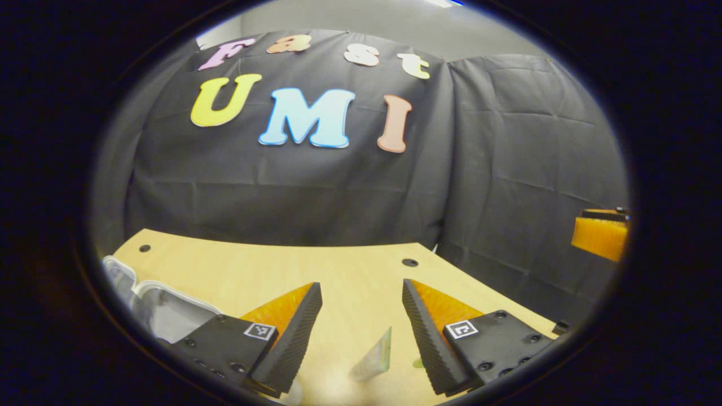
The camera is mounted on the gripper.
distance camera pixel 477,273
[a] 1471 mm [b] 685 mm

[b]

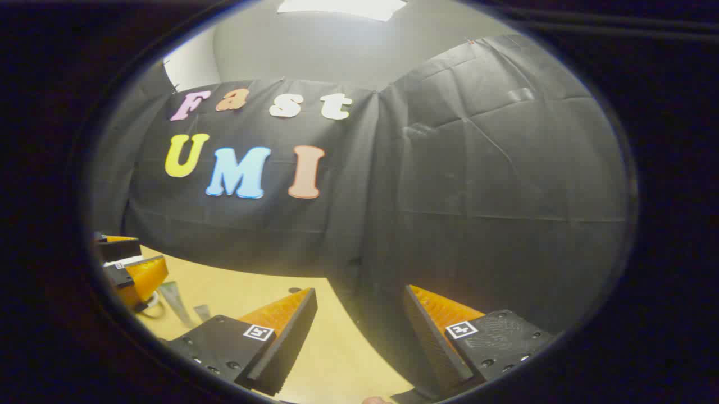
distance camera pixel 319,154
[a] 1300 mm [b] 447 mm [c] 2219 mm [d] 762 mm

[d]

